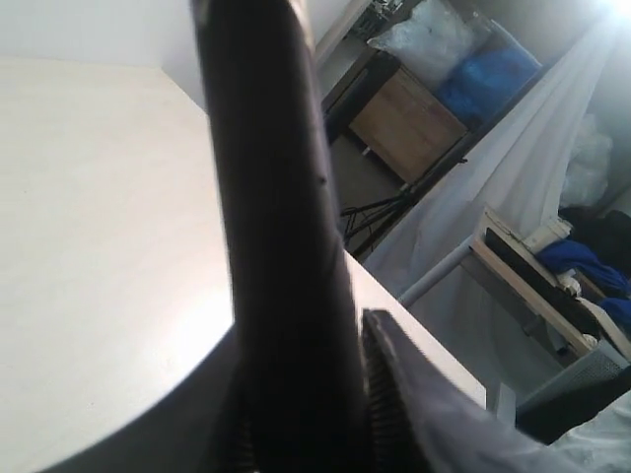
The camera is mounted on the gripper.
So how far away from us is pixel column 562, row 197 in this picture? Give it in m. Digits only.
3.44
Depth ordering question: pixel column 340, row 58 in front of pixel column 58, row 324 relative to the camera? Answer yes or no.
No.
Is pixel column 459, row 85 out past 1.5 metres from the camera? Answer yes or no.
Yes.
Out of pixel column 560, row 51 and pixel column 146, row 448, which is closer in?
pixel column 146, row 448
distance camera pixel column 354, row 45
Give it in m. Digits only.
3.62
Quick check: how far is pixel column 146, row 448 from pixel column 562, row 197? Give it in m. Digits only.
3.82
